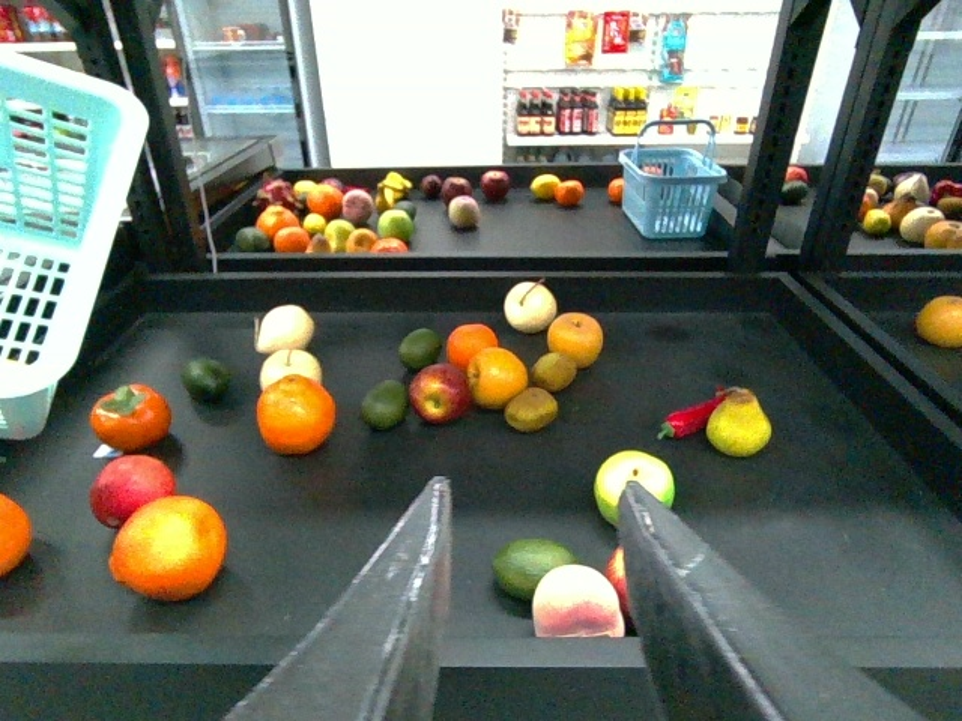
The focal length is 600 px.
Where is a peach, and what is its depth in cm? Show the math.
Location: (574, 600)
Edge pixels: (532, 600), (618, 600)
Apparent size = 618 − 532 = 86 px
Physical size ≈ 7.2 cm
Depth = focal length × physical size ÷ apparent size = 600 × 7.2 ÷ 86 = 50.2 cm
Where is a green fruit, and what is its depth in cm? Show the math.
Location: (534, 565)
Edge pixels: (499, 588), (555, 541)
Apparent size = √((555 − 499)² + (588 − 541)²) = 73 px
Physical size ≈ 6.9 cm
Depth = focal length × physical size ÷ apparent size = 600 × 6.9 ÷ 73 = 56.7 cm
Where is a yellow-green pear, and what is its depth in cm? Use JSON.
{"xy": [737, 424], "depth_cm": 73.8}
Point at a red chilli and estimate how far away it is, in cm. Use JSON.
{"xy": [690, 415], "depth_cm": 79.3}
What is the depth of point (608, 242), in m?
1.489
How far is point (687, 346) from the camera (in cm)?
100.1
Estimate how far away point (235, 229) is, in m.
1.523
